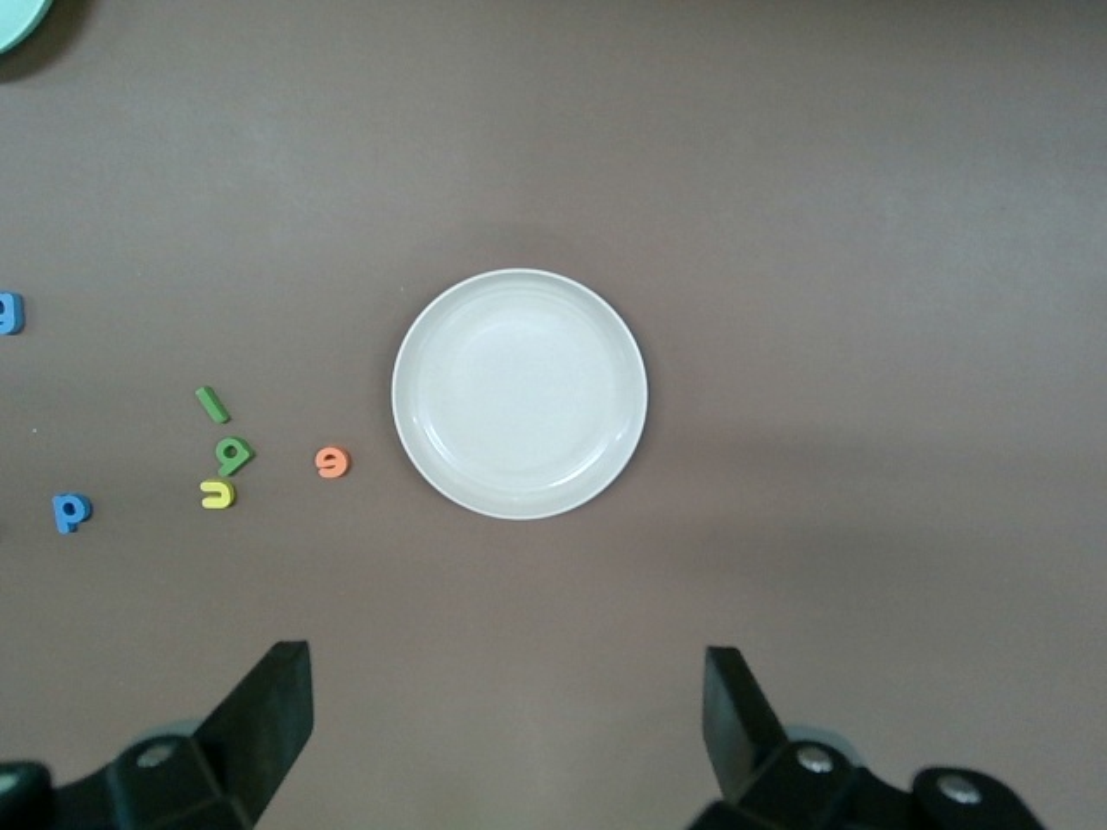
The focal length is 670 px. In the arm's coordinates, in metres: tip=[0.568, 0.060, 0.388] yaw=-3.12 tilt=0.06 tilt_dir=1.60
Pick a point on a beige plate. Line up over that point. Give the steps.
Beige plate: pixel (519, 393)
Going straight down, the gripper lands at: (539, 407)
Error right in the picture ≈ -0.016 m
Error up in the picture ≈ 0.012 m
Picture right, in the arm's axes = (cos(yaw), sin(yaw)) = (cos(-3.12), sin(-3.12)) = (-1.000, -0.022)
Picture up, in the arm's axes = (-sin(yaw), cos(yaw)) = (0.022, -1.000)
Move = error right × picture right + error up × picture up = -0.016 × (-1.000, -0.022) + 0.012 × (0.022, -1.000) = (0.016, -0.012) m
New position = tip + move = (0.568, 0.060) + (0.016, -0.012) = (0.584, 0.048) m
Distance to move = √(0.016² + (-0.012)²) = 0.02000 m
Lined up before moving (within 0.02 m)? 0.02000 ≥ 0.02, so no
